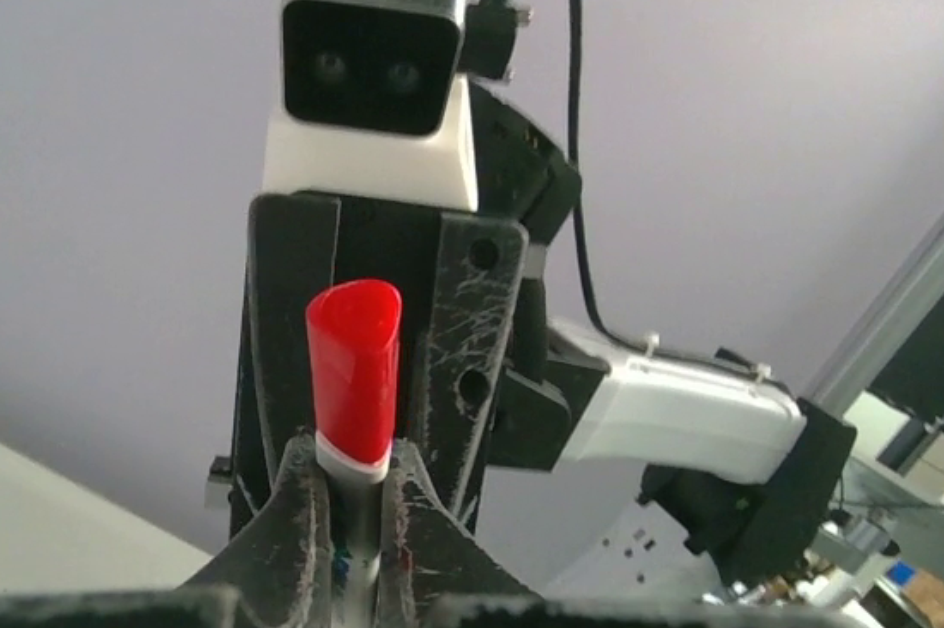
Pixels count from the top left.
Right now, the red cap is 5.6 centimeters from the gripper tips.
